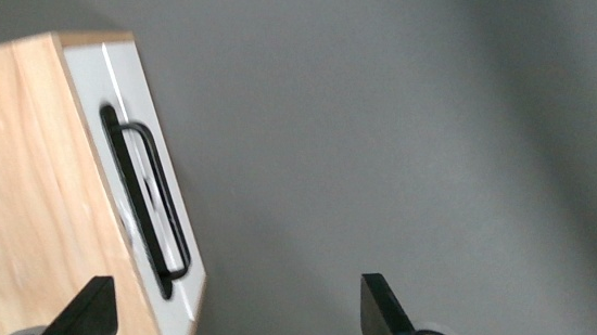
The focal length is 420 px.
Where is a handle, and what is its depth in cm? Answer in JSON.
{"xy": [114, 128], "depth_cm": 38.0}
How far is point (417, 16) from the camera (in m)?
0.52
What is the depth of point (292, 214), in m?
0.58
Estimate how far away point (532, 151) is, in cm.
56.1
